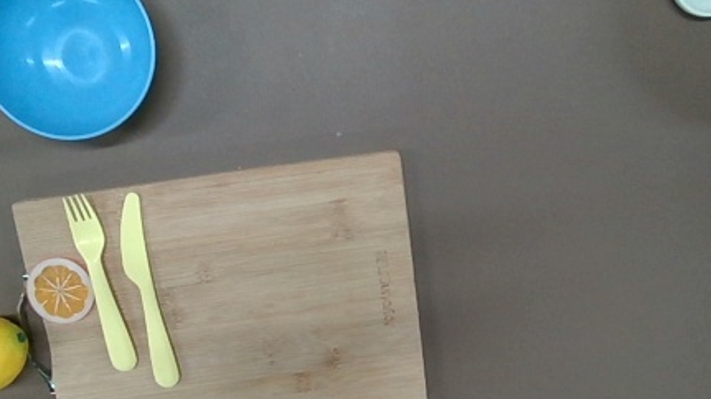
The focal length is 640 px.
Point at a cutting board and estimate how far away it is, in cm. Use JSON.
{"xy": [238, 299], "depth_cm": 55.7}
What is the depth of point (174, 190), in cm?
53.7
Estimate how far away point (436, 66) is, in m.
0.540
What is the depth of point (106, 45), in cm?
51.4
